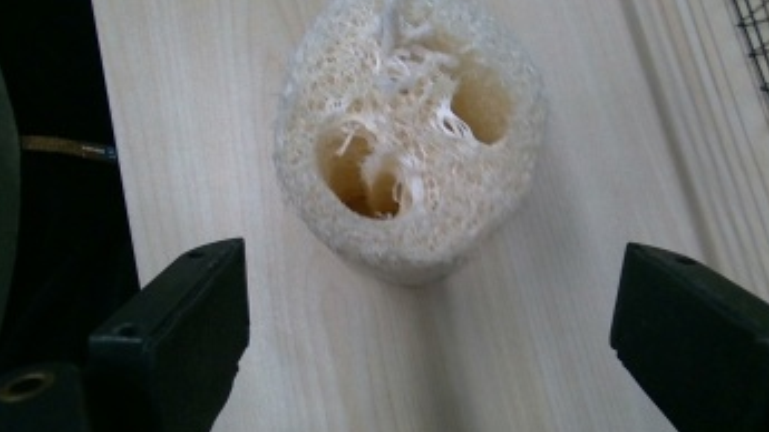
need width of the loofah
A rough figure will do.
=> About 59 mm
